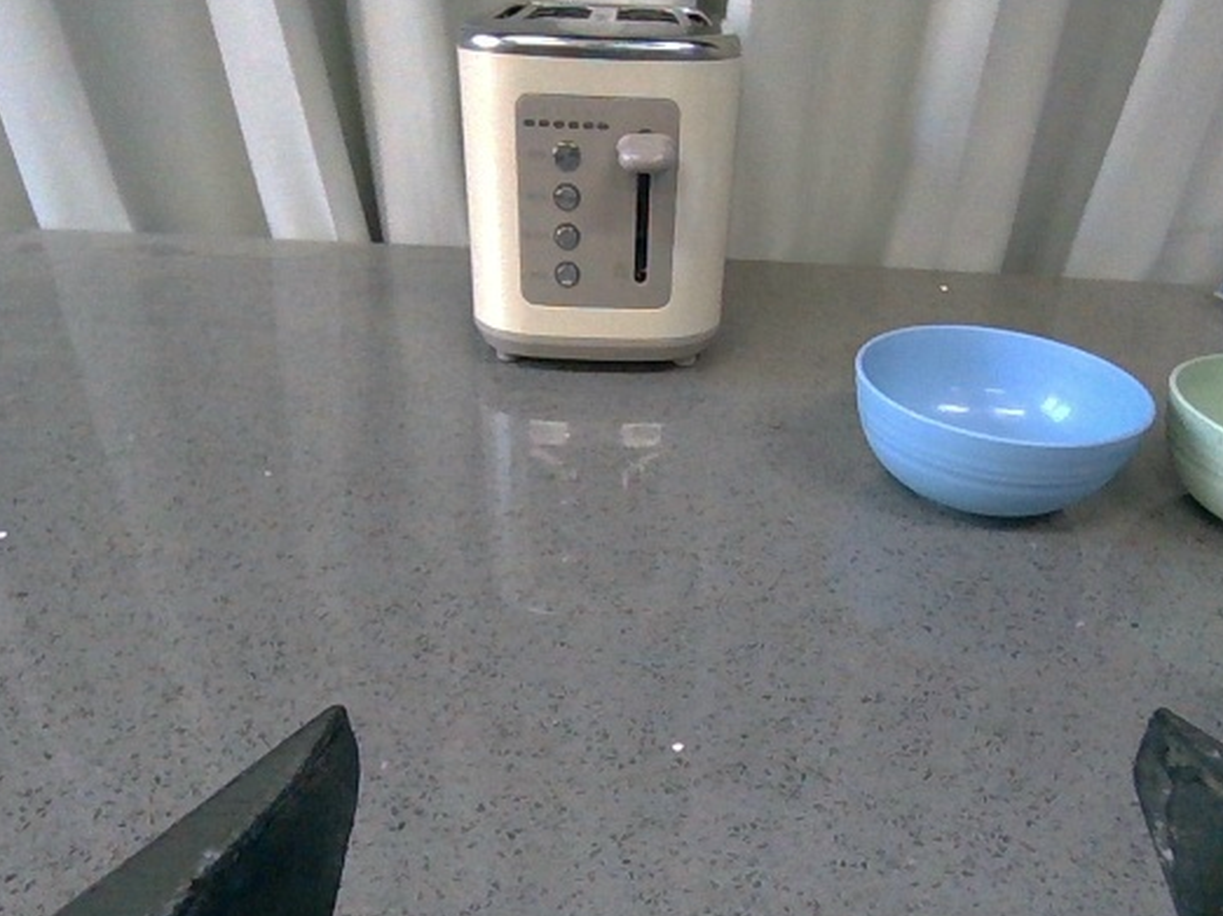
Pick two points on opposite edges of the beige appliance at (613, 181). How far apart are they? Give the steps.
Physical span ≈ 14.2 cm
Edge pixels: (466, 178), (729, 184)
Span in pixels = √((729 - 466)² + (184 - 178)²) = 263 px
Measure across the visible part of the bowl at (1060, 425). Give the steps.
Physical span ≈ 11.6 cm
Edge pixels: (857, 405), (1136, 440)
Span in pixels = √((1136 - 857)² + (440 - 405)²) = 281 px
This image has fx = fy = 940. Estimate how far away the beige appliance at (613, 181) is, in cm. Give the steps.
Depth = focal length · physical span / span in pixels = 940 · 14.2 / 263 = 50.8 cm
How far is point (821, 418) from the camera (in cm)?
52.2
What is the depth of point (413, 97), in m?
0.715
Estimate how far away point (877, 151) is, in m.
0.748
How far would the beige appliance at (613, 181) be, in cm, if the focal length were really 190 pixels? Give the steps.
Depth = focal length · physical span / span in pixels = 190 · 14.2 / 263 = 10.3 cm
